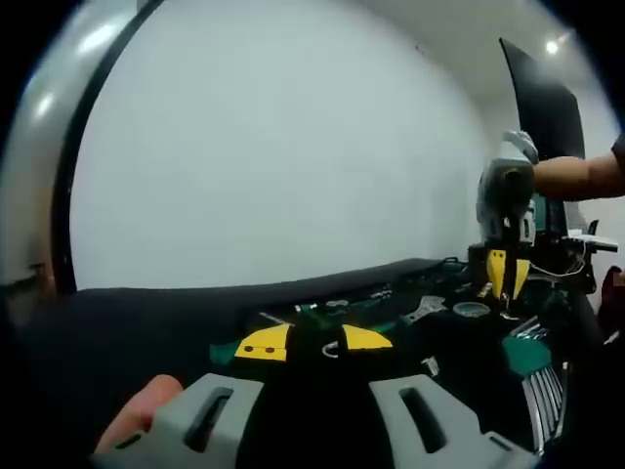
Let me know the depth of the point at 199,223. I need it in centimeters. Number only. 43.9
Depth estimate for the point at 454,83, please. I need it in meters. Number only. 1.043
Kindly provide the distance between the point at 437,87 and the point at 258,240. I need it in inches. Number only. 53.9
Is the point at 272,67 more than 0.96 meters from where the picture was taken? no
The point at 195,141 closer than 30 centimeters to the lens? no
